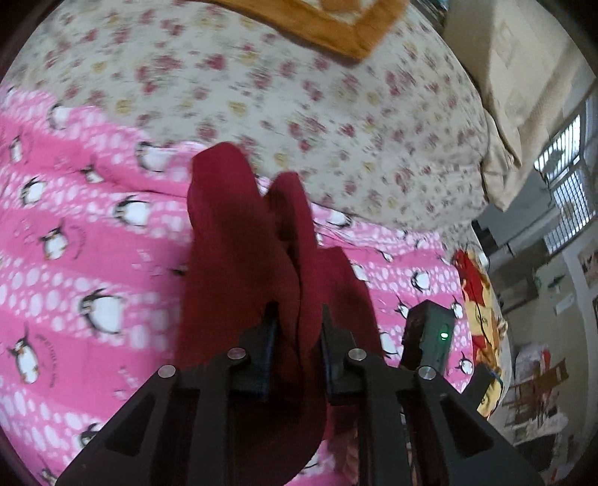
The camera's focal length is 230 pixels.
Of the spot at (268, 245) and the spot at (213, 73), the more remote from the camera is the spot at (213, 73).
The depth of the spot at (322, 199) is 368 millimetres.
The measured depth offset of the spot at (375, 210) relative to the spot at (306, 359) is 346 millimetres.
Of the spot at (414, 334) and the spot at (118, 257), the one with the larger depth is the spot at (118, 257).
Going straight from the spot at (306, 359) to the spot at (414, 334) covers 110 millimetres.
